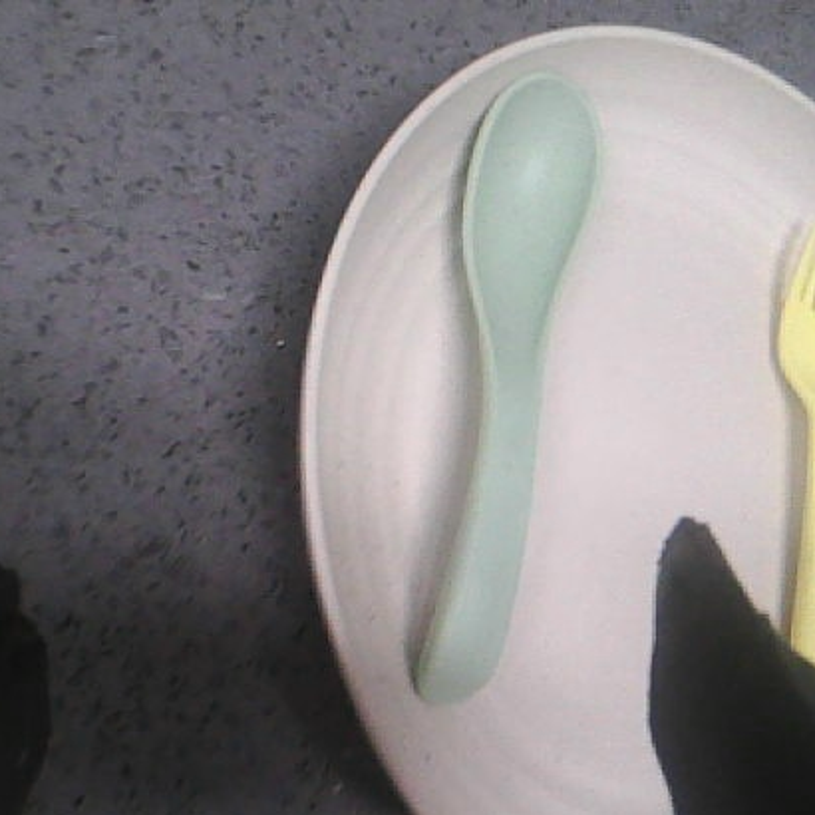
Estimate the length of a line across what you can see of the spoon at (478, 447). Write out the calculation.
Actual size ≈ 15.1 cm
Endpoints: (429, 702), (551, 76)
Apparent size = √((551 − 429)² + (702 − 76)²) = 638 px
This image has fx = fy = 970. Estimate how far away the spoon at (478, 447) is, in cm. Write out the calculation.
Distance = focal length × actual size / apparent size = 970 × 15.1 / 638 = 23.0 cm
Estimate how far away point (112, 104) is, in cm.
21.7
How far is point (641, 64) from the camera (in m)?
0.256
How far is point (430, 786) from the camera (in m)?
0.197
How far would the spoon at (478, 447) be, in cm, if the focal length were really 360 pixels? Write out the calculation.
Distance = focal length × actual size / apparent size = 360 × 15.1 / 638 = 8.5 cm
